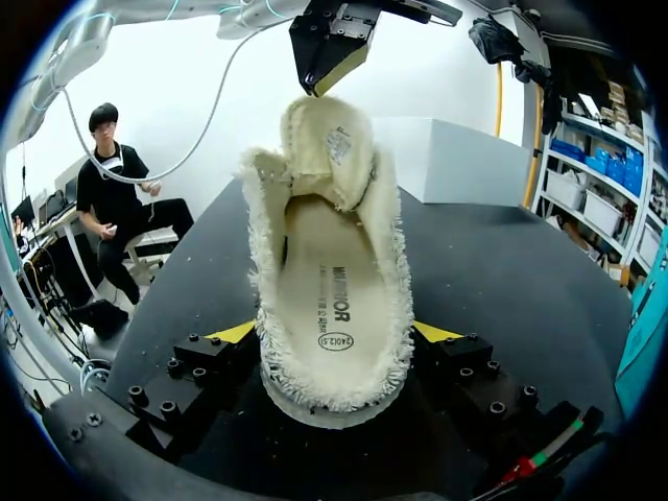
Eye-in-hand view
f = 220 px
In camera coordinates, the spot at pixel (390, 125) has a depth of 409 mm.
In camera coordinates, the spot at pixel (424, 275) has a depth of 184 mm.
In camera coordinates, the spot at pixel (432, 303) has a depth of 154 mm.
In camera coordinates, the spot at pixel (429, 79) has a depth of 1179 mm.
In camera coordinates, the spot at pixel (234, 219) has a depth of 280 mm.
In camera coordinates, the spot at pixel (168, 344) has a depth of 109 mm.
